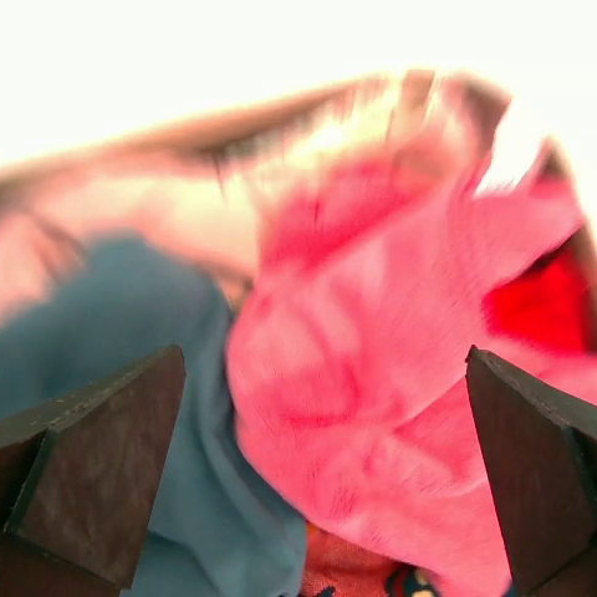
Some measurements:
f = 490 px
Question: Can the camera see the pink cloth right now?
Answer: Yes.

